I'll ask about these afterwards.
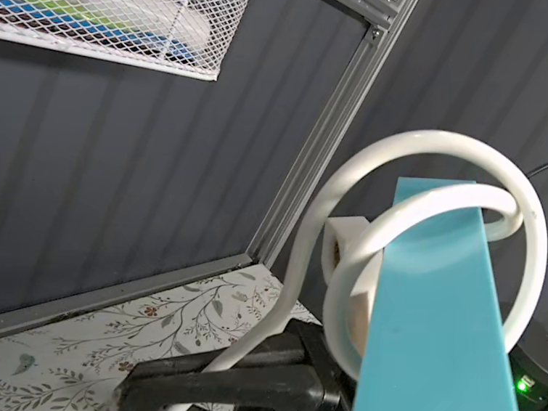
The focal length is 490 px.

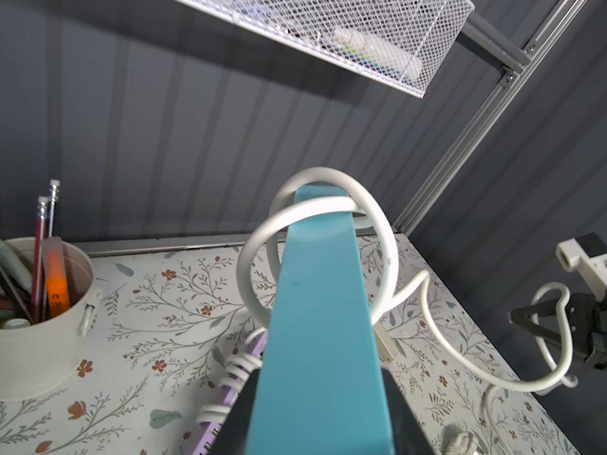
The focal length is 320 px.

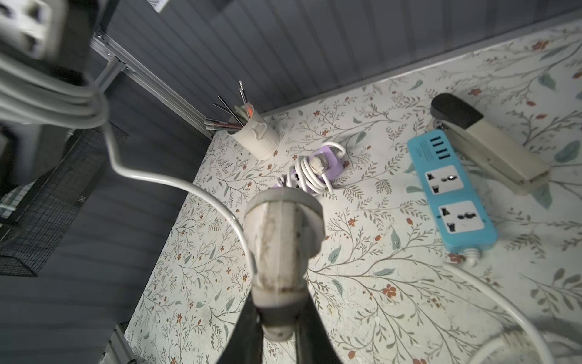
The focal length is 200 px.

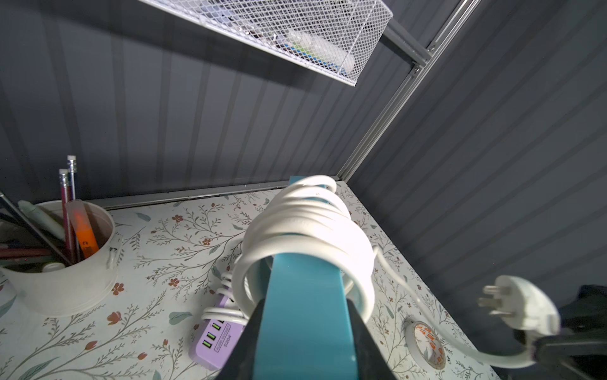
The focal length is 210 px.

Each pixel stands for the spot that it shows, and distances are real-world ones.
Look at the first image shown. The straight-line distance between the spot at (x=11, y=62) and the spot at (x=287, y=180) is 45 centimeters.
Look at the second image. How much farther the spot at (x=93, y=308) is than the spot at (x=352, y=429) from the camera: 24 centimeters.
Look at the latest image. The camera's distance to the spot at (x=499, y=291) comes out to 18 centimeters.
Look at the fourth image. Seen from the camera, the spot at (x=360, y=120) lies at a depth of 70 centimeters.
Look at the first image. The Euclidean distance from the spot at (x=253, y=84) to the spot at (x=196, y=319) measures 30 centimeters.
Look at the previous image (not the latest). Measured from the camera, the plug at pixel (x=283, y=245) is 7 centimeters away.
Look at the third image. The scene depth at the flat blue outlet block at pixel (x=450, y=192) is 26 centimeters.
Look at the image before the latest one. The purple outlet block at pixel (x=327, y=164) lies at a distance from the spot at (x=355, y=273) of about 17 centimeters.
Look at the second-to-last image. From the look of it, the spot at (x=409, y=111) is 37 centimeters from the camera.
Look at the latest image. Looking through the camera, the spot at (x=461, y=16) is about 56 centimeters away.
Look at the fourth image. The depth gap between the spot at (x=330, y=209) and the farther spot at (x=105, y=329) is 17 centimeters.
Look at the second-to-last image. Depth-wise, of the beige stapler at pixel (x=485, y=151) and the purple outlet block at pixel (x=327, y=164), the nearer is the beige stapler.
